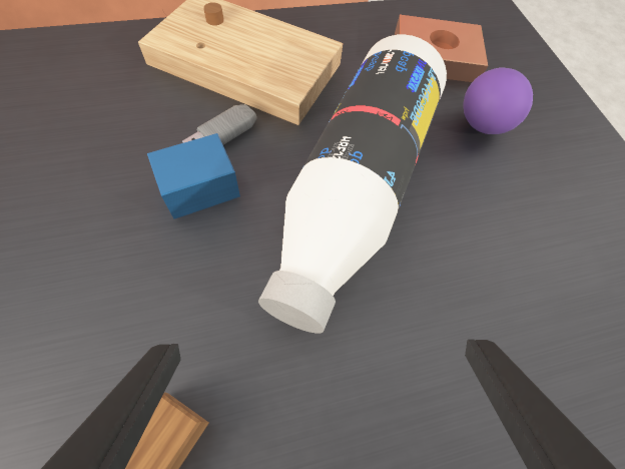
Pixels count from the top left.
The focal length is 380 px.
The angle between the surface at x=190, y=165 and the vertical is 90 deg.
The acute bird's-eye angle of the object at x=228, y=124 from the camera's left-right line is 44 deg.
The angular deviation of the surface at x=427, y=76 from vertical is 56 deg.
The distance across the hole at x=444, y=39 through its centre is 0.9 inches.
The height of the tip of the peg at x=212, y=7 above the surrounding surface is 0.3 inches.
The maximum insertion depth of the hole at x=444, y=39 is 0.4 inches.
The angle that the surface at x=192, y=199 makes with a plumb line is 0 deg.
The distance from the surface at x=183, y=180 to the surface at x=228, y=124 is 2.2 inches.
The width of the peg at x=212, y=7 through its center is 0.5 inches.
